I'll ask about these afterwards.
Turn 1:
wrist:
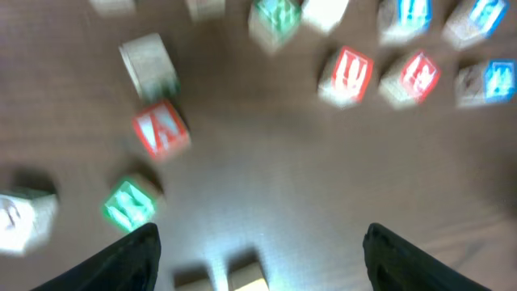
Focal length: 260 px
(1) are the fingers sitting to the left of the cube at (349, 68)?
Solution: yes
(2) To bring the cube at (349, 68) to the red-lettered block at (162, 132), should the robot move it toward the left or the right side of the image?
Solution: left
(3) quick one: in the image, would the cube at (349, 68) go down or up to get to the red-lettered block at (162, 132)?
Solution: down
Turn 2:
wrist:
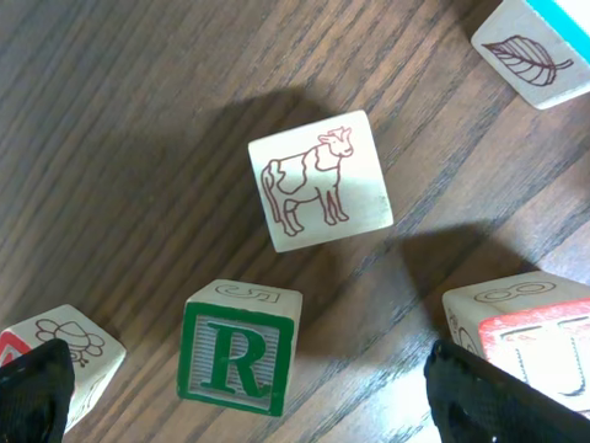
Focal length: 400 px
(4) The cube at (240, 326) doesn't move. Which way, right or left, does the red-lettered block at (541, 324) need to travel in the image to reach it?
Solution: left
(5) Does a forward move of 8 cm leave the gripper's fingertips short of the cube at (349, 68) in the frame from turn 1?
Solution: yes
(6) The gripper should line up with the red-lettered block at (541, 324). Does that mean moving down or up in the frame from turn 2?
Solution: up
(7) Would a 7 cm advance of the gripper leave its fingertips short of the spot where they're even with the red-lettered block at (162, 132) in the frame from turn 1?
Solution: yes
